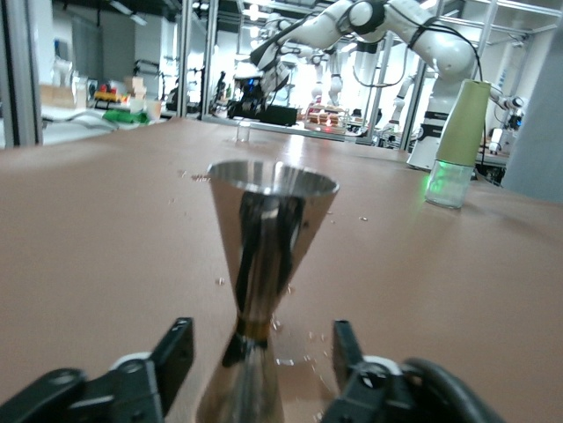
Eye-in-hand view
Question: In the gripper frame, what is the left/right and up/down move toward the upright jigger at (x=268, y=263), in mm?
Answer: Roughly 5 millimetres to the right and 49 millimetres up.

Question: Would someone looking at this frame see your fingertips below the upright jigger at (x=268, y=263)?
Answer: Yes.

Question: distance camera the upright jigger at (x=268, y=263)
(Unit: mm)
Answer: I'd estimate 120 millimetres.

